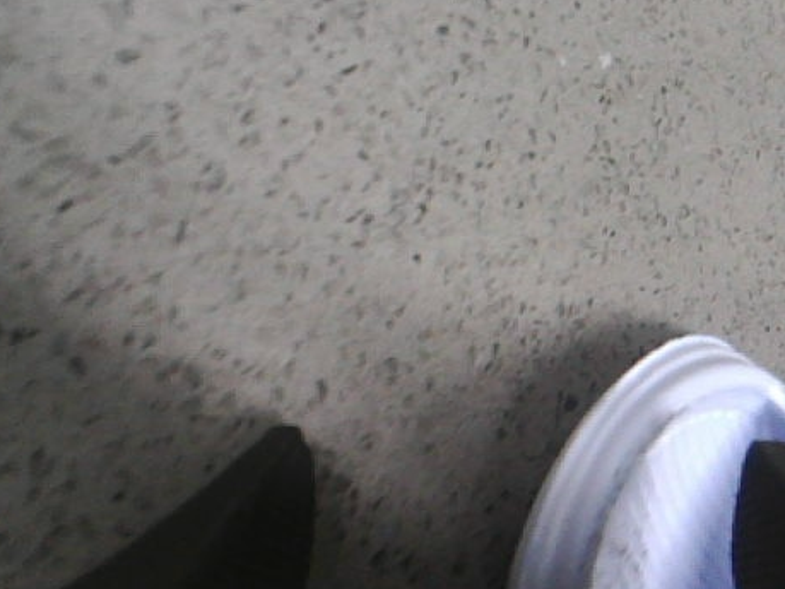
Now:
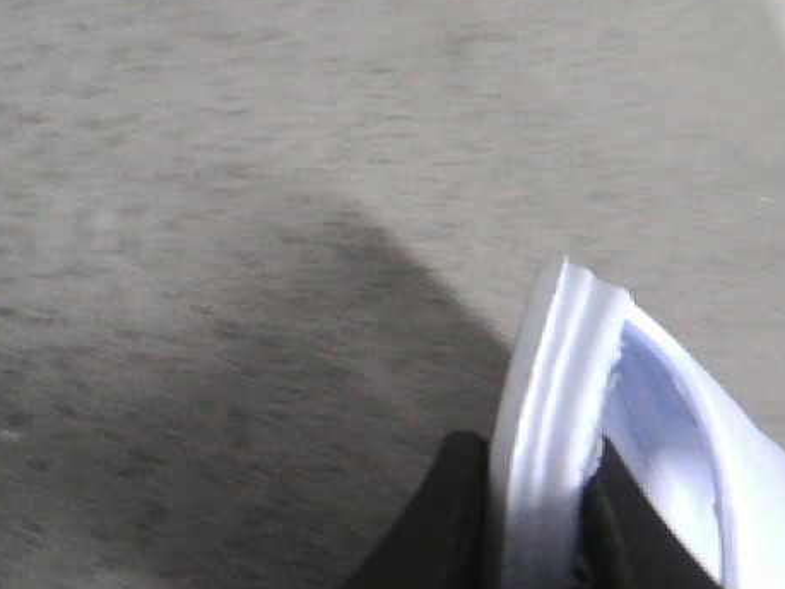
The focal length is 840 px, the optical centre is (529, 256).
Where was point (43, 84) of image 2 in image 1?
[542, 270]
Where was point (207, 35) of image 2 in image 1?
[653, 213]
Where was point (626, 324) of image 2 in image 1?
moved
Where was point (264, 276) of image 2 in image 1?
hidden
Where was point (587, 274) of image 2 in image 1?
moved
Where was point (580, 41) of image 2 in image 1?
out of view
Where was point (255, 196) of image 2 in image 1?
hidden
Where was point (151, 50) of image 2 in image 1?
[614, 231]
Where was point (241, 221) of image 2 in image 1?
hidden
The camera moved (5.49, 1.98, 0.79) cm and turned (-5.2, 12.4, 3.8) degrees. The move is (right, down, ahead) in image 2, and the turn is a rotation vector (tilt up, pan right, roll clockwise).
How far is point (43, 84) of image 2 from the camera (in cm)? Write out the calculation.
In image 1: (542, 270)
Lens distortion: small
Without the rotation = (542, 270) rotated by (5.2, -12.4, -3.8) degrees = (356, 198)
Disparity in x = 356 - 43 = 313 px
Pixels from centre = 356 - 529 = -173 px
Depth = (focal length · move right - pixels from centre · move ahead) / disparity = (840 · 5.49 - (-173) · 0.79) / 313 = (4611.6 - (-136.67)) / 313 = 4748.27 / 313 = 15.2 cm
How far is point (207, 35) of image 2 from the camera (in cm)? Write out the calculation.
In image 1: (653, 213)
Lens distortion: small
Without the rotation = (653, 213) rotated by (5.2, -12.4, -3.8) degrees = (465, 134)
Disparity in x = 465 - 207 = 258 px
Pixels from centre = 465 - 529 = -64 px
Depth = (focal length · move right - pixels from centre · move ahead) / disparity = (840 · 5.49 - (-64) · 0.79) / 258 = (4611.6 - (-50.56)) / 258 = 4662.16 / 258 = 18.1 cm
